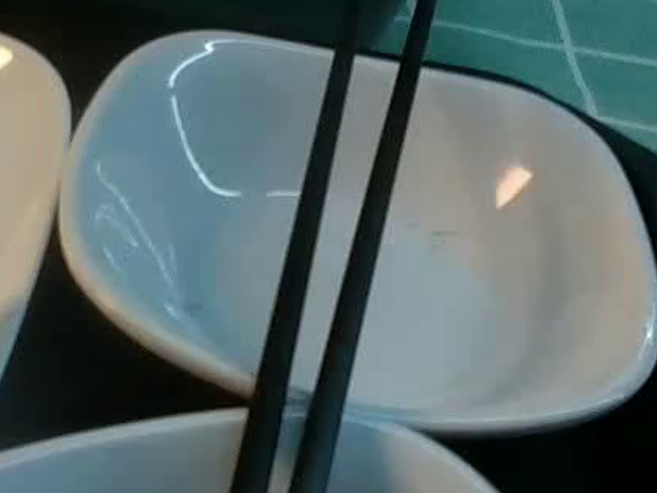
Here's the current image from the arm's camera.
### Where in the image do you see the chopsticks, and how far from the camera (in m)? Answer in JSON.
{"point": [326, 396], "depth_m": 0.27}

